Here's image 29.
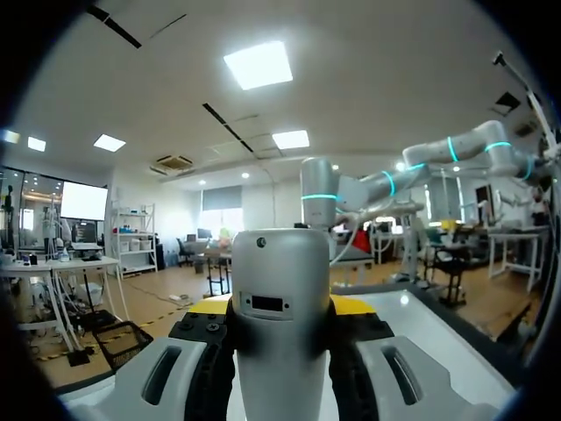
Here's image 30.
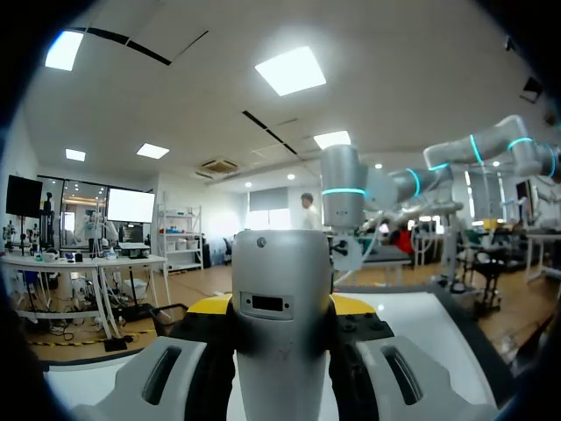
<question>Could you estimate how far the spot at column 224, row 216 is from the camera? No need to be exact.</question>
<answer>6.0 m</answer>
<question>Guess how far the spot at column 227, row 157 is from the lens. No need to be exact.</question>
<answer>3.7 m</answer>
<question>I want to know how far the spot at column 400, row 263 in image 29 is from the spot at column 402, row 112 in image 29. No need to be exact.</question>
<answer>3.5 m</answer>
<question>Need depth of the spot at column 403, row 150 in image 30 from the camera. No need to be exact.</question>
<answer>3.2 m</answer>
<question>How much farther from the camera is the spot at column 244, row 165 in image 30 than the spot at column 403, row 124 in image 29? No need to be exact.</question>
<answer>1.9 m</answer>
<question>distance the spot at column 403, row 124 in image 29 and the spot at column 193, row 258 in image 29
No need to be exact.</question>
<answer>6.2 m</answer>
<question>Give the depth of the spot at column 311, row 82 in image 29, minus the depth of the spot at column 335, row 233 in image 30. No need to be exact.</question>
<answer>1.3 m</answer>
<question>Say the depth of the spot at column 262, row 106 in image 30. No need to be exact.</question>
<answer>2.2 m</answer>
